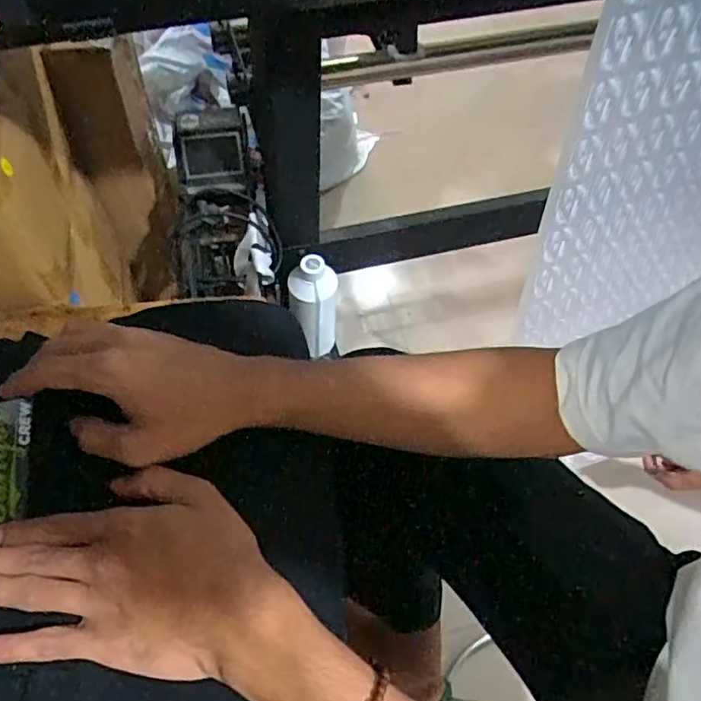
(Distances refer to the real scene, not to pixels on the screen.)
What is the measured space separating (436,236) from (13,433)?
0.84m

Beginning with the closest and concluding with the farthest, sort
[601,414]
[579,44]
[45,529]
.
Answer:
[45,529]
[601,414]
[579,44]

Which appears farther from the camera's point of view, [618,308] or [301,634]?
[618,308]

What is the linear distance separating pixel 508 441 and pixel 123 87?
33.60 inches

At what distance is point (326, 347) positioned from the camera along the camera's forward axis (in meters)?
1.11

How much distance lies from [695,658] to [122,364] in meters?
0.39

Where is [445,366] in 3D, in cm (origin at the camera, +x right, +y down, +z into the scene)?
(6.7, 1.2, 42.4)

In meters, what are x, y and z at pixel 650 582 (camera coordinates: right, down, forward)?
(0.271, 0.210, 0.551)

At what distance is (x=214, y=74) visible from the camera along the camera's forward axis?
1.35 metres

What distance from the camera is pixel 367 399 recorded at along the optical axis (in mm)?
392

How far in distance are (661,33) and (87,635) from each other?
748 mm

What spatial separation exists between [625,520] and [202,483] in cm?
41.2

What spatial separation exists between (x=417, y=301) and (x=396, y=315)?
0.06 metres

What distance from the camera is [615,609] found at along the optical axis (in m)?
0.56

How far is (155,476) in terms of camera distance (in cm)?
35.9

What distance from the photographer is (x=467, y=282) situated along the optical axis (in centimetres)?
135.2

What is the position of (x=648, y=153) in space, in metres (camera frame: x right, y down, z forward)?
(0.384, -0.255, 0.782)

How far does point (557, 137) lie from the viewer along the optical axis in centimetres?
150.5

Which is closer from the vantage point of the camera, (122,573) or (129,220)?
(122,573)

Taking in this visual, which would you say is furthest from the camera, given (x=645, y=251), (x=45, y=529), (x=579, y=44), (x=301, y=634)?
(x=579, y=44)

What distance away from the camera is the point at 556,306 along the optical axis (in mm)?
947

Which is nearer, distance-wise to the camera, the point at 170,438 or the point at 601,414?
the point at 170,438

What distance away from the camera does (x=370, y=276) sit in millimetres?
1293
